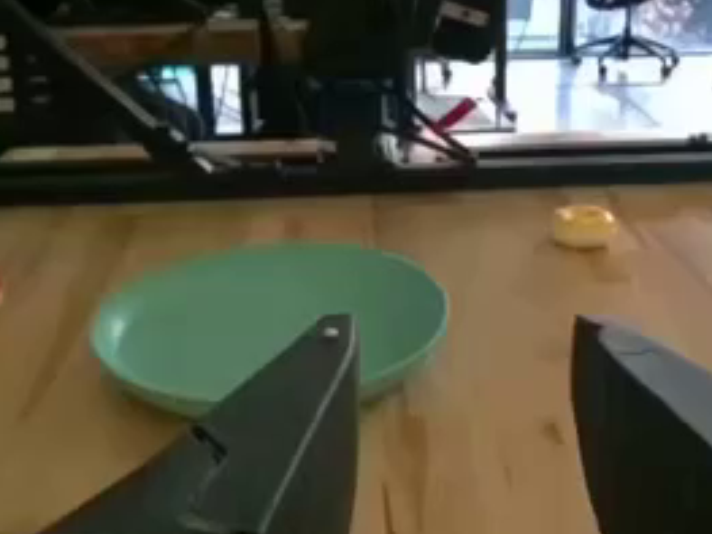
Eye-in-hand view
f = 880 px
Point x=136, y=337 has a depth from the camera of 50.9 cm.
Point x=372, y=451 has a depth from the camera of 41.9 cm.
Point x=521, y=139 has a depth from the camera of 85.6 cm.
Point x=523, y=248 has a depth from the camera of 64.6 cm.
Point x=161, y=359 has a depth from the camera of 49.5 cm.
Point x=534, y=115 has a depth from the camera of 409.0 cm.
